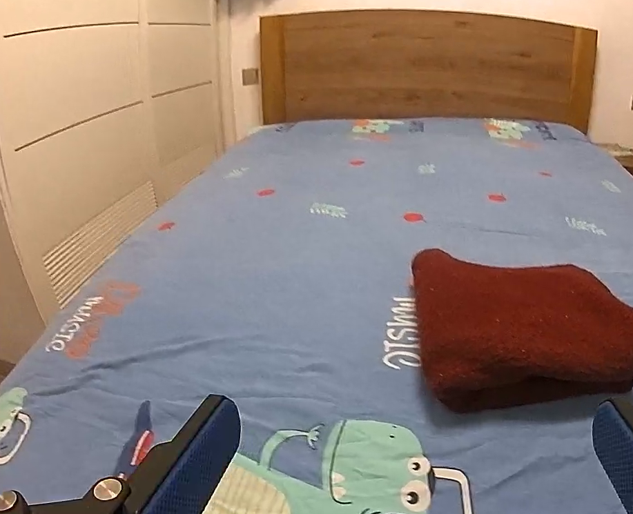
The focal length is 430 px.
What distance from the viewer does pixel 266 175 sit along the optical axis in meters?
1.227

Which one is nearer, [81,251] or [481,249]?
[481,249]

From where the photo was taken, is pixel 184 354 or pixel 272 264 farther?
pixel 272 264

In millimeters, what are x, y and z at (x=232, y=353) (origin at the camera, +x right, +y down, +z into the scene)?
(-114, 125, 543)

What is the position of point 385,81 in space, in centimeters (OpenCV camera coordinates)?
(29.6, -83.7, 186.8)

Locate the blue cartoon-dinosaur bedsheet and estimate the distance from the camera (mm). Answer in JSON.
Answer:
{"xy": [271, 280], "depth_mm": 700}

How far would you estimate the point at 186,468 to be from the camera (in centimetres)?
8.7

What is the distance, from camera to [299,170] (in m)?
1.224

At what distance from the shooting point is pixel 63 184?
3.621 ft

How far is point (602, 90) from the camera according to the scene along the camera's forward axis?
164.2 centimetres

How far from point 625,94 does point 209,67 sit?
84.14 inches

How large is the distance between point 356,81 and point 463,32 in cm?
56.0

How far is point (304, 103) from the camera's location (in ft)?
6.571

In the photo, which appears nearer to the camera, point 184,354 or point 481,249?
point 184,354

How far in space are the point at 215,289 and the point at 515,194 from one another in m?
0.761

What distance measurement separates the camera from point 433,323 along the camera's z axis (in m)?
0.452

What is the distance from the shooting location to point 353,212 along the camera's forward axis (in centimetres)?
92.4

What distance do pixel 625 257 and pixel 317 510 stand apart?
0.726 meters
